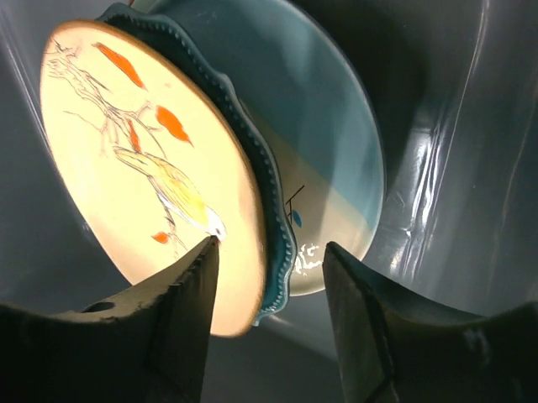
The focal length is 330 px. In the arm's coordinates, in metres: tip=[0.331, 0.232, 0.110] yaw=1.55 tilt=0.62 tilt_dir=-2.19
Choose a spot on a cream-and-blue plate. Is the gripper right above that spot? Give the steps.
Cream-and-blue plate: pixel (336, 126)
Where the gripper would land: (274, 241)
Offset right in the image ≈ 0.007 m
Offset up in the image ≈ 0.042 m
Image right, in the arm's axes = (cos(yaw), sin(yaw)) = (cos(1.55), sin(1.55)) = (0.021, 1.000)
Image up, in the arm's axes = (-sin(yaw), cos(yaw)) = (-1.000, 0.021)
Move = offset right × image right + offset up × image up = 0.007 × (0.021, 1.000) + 0.042 × (-1.000, 0.021) = (-0.042, 0.008) m
New position = tip + move = (0.331, 0.232) + (-0.042, 0.008) = (0.289, 0.240) m
Distance to move = √((-0.042)² + 0.008²) = 0.043 m
Lined up (within 0.02 m)? 0.043 ≥ 0.02, so no
